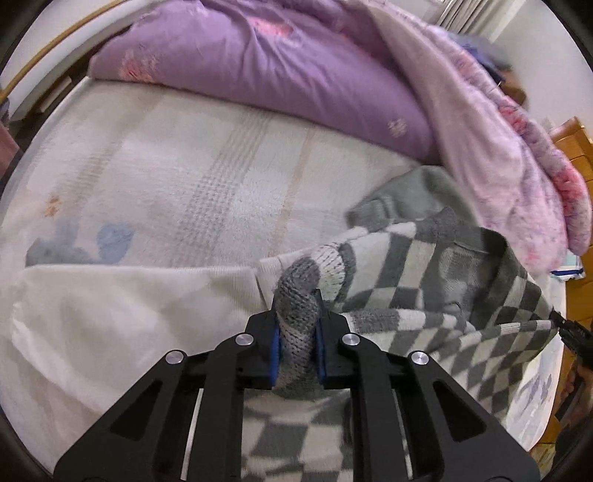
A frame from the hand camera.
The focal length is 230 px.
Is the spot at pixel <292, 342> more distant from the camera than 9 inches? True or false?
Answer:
False.
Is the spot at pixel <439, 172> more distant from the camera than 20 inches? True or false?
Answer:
False.
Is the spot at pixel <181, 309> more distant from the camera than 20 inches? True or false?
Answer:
False.
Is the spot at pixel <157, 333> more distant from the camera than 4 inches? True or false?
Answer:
True.
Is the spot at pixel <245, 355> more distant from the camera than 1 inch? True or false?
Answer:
True.
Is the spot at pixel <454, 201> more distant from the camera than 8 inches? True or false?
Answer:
True.
